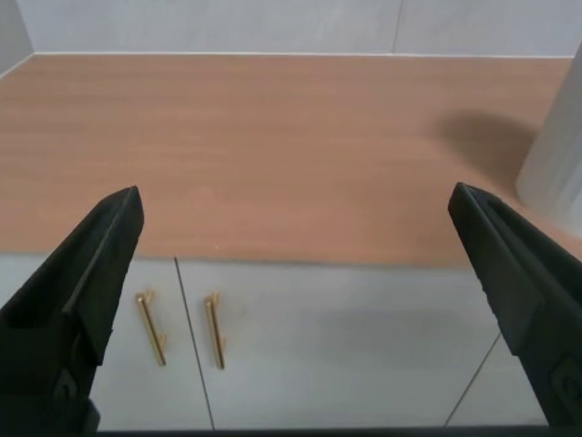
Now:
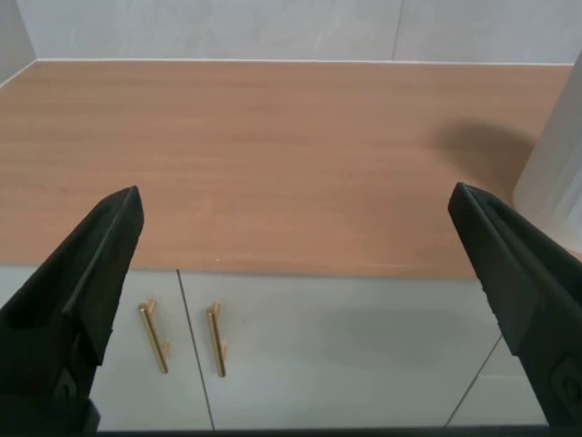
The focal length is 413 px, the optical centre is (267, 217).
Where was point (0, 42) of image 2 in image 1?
out of view
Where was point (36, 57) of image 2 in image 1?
[33, 51]
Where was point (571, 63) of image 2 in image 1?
[571, 56]
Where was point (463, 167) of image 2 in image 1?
[466, 157]
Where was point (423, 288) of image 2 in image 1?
[425, 276]
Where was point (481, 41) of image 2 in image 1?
[482, 34]
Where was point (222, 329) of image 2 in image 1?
[221, 321]
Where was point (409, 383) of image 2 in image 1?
[410, 377]
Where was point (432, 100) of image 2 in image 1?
[433, 92]
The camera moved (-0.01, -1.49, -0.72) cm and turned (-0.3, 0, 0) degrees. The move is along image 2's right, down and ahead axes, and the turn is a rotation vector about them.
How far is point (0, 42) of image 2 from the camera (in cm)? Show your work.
In image 1: out of view, so can't triangulate
Depth ~ 76.7 cm
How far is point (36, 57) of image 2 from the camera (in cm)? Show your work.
In image 1: (33, 51)
Lens distortion: small
With the camera's turn undone = (33, 51) rotated by (0.3, 0, 0) degrees = (33, 48)
Parallax in y = 48 - 57 = -9 px, too small to triangulate
Depth ~ 87.3 cm
